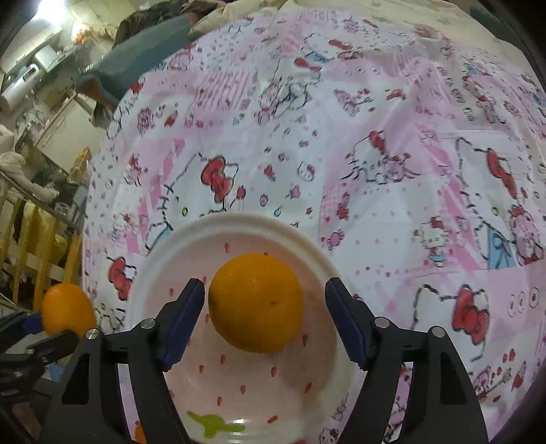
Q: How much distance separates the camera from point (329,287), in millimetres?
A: 104 millimetres
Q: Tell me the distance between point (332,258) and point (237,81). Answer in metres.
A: 0.305 metres
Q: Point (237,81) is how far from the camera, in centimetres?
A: 27.9 centimetres
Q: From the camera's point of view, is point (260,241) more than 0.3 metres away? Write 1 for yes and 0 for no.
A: 0
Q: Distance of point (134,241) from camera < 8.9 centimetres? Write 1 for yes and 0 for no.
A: 0
